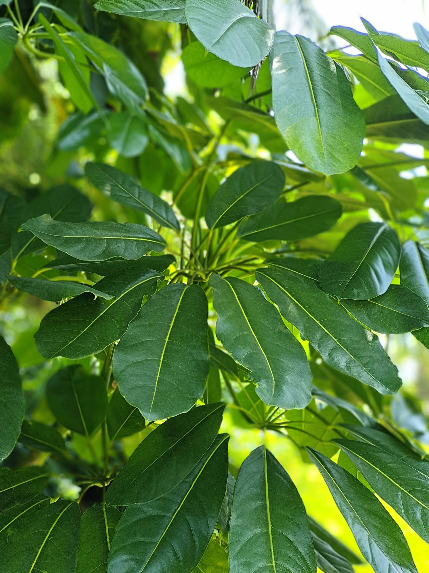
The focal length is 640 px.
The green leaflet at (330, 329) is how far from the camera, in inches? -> About 20.6 inches from the camera.
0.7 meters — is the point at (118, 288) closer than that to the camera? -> Yes
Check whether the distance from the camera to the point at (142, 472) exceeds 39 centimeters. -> Yes
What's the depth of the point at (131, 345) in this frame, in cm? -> It's about 49.0 centimeters away.
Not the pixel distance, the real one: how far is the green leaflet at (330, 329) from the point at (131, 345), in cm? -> approx 16.3 centimeters
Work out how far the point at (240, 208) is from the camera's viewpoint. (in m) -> Close to 0.609 meters.
